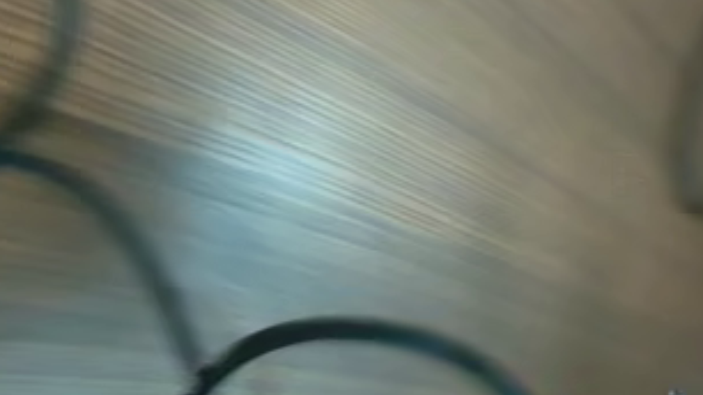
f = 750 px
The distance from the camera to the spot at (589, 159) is 0.446 m.
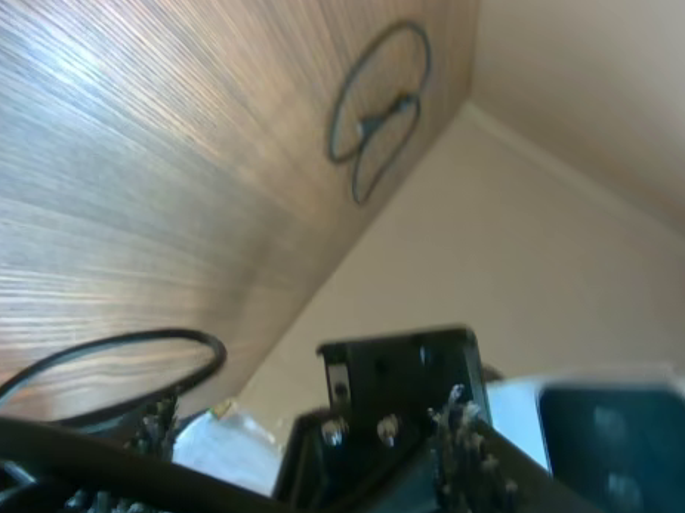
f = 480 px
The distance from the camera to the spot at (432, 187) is 0.959 m.
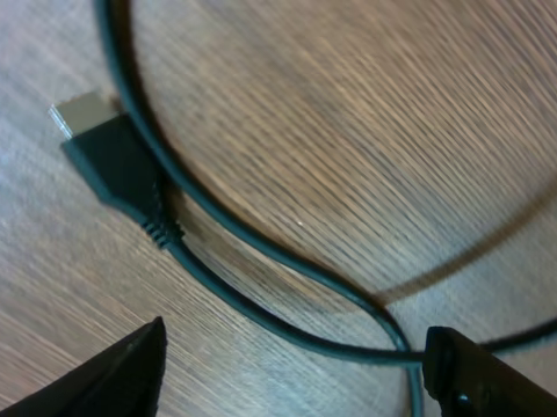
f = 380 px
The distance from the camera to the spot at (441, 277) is 0.137 m.
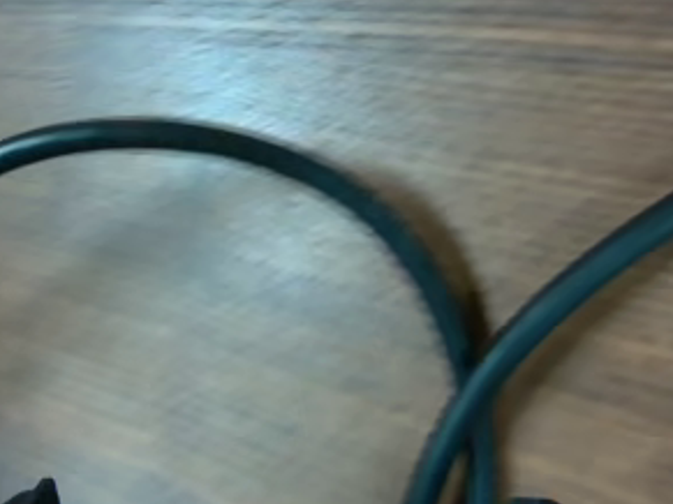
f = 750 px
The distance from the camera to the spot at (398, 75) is 0.137 m.
